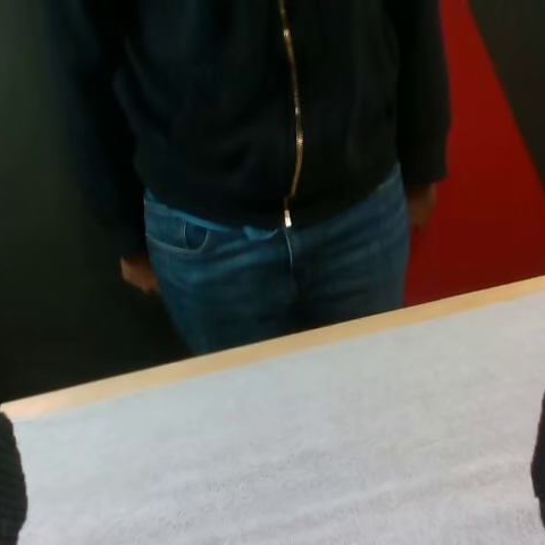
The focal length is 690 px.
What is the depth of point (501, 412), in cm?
67.1
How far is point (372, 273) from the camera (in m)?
0.924
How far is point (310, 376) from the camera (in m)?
0.777
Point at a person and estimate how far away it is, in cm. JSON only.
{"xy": [279, 170], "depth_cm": 81.0}
